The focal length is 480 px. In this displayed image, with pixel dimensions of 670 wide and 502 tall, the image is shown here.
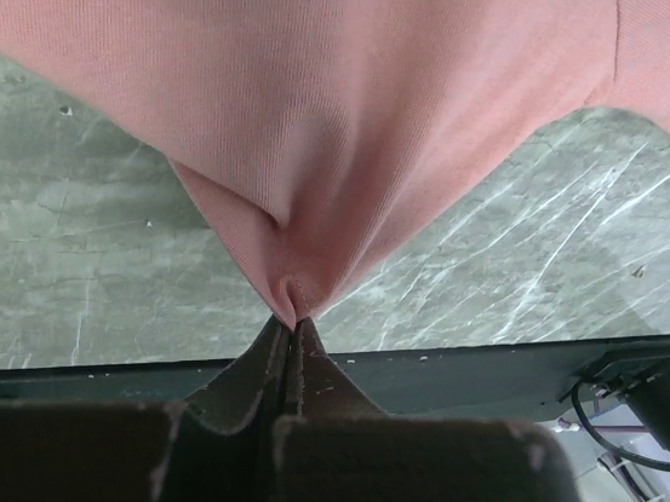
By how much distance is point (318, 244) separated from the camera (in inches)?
6.47

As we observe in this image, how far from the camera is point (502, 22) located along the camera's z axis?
0.460 ft

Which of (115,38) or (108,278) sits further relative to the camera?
(108,278)

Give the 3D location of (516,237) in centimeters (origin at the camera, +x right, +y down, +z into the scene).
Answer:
(8.8, -0.6, 23.5)

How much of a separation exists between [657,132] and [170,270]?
0.214 meters

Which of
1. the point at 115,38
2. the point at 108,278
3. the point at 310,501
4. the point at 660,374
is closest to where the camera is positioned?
the point at 310,501

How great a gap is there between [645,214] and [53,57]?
0.912 ft

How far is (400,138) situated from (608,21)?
7.8 cm

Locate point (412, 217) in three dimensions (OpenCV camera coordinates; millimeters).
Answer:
(29, -13, 181)

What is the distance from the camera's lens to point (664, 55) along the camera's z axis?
172mm

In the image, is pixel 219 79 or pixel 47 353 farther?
pixel 47 353

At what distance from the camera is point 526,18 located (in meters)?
0.144

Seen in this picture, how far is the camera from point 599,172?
0.220 m

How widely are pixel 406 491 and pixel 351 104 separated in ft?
0.418

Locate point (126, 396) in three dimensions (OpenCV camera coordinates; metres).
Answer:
(-0.099, 0.069, 0.218)

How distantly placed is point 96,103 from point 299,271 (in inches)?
3.06

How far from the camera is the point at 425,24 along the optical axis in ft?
0.438

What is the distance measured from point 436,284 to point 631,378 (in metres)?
0.308

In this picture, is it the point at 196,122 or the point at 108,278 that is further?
the point at 108,278

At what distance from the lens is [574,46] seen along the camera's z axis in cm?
15.9

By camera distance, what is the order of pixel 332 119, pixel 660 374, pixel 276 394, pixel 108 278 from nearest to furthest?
pixel 276 394, pixel 332 119, pixel 108 278, pixel 660 374

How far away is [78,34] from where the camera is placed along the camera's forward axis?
4.28 inches

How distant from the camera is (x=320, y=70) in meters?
0.132
